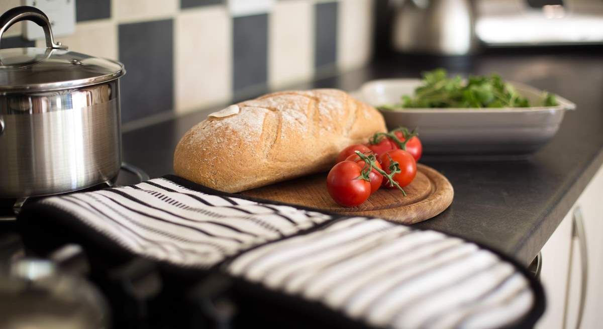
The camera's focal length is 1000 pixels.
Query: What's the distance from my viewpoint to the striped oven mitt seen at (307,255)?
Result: 78.9cm.
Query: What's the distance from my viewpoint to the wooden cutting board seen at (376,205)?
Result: 100.7cm.
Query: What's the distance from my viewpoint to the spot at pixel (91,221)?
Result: 85.3cm.
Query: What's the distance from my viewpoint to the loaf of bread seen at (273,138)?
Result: 104.7cm.
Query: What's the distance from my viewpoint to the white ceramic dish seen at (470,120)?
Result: 120.3cm.
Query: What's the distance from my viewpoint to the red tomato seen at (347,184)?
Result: 97.8cm.
